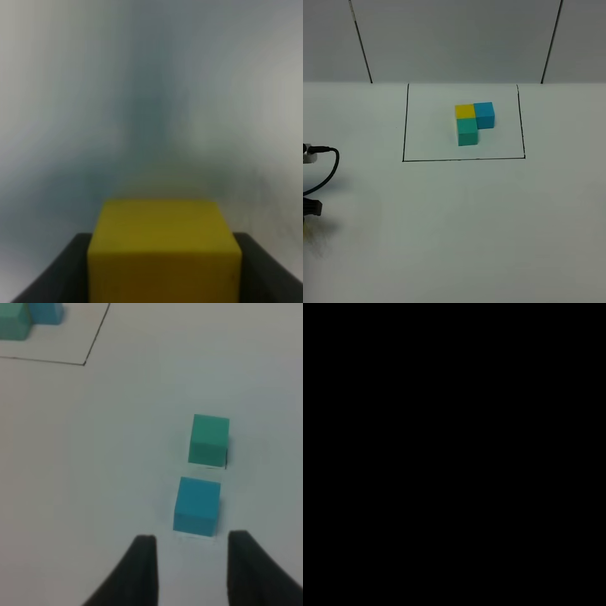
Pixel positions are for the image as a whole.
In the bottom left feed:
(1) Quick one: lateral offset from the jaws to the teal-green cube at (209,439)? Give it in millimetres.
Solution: 43 mm to the right.
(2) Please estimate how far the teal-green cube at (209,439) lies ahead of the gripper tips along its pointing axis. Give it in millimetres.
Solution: 288 mm.
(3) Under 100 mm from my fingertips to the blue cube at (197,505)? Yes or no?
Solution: No.
